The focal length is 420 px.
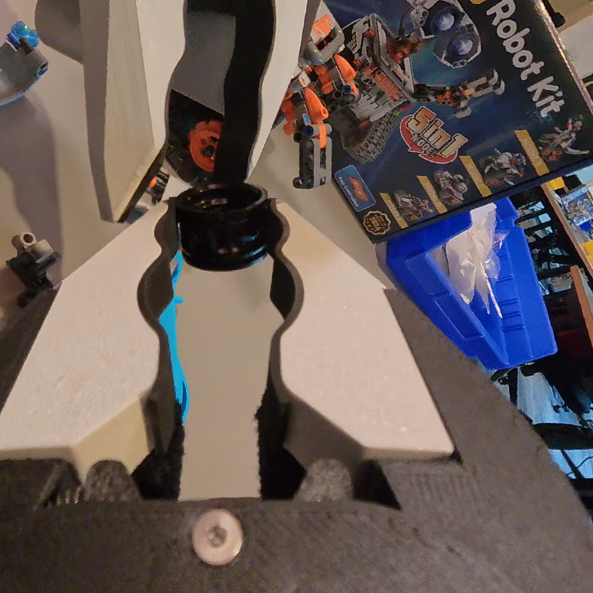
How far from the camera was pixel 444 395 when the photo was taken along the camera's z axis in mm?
79

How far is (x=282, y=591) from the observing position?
1.97 inches

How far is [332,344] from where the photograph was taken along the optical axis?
3.31 inches

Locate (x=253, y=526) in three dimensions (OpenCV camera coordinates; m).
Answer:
(-0.006, 0.027, 0.054)

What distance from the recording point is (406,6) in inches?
14.48

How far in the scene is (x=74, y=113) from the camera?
228 millimetres

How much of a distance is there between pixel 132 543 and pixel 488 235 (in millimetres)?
587

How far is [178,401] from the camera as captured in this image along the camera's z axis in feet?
0.740

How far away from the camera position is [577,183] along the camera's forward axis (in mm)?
4835

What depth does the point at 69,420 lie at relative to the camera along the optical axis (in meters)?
0.064

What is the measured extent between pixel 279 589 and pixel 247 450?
9.08 inches

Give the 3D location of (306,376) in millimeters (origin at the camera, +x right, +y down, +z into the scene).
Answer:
(1, 13, 77)

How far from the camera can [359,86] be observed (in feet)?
1.370

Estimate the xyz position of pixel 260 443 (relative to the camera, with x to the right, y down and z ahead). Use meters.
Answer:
(-0.026, 0.090, 0.281)
